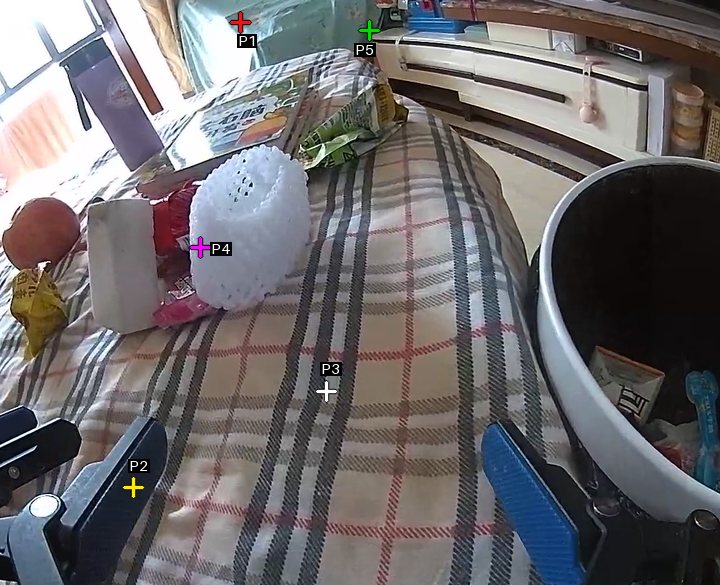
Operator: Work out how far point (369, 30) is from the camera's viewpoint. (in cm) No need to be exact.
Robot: I'd estimate 149 cm.
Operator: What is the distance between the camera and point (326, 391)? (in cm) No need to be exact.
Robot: It's roughly 17 cm from the lens.
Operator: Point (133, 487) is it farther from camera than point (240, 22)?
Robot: no
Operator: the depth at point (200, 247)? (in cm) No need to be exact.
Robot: I'd estimate 18 cm.
